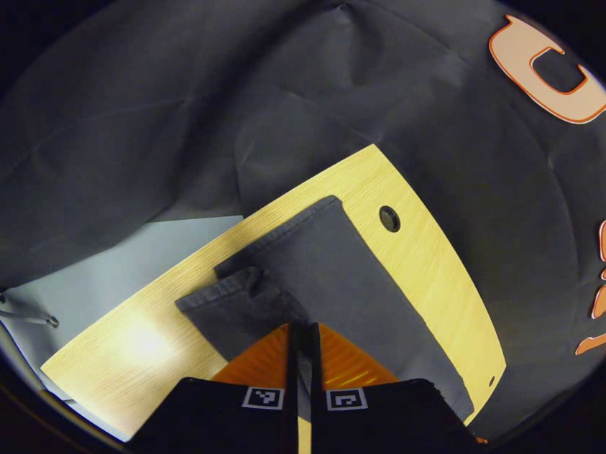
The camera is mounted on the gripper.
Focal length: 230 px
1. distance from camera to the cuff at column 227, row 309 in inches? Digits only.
8.5
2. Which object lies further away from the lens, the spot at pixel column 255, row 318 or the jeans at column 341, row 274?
jeans at column 341, row 274
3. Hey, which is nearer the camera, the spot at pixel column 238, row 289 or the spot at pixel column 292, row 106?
spot at pixel column 238, row 289
